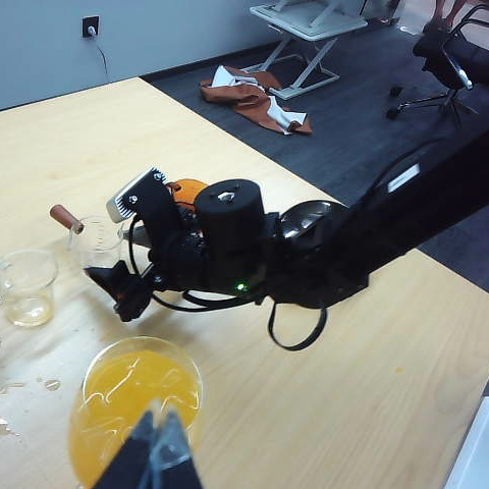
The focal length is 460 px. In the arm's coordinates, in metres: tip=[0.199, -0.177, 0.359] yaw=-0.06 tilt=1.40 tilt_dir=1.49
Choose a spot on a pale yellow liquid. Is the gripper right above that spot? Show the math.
Pale yellow liquid: at (122, 384)
Spot straight below the gripper: below the image
Gap right in the image: about -0.021 m
Gap up in the image: about 0.107 m
Image right, in the arm's axes = (cos(yaw), sin(yaw)) = (cos(-0.06), sin(-0.06)) = (0.998, -0.060)
Image up, in the arm's axes = (-sin(yaw), cos(yaw)) = (0.060, 0.998)
Move = gap right * image right + gap up * image up = -0.021 * (0.998, -0.060) + 0.107 * (0.060, 0.998) = (-0.015, 0.108) m
Target = tip + move = (0.199, -0.177) + (-0.015, 0.108) = (0.184, -0.069) m
Distance to move = sqrt((-0.015)^2 + 0.108^2) = 0.109 m
Lined up (within 0.02 m)? 0.109 >= 0.02, so no
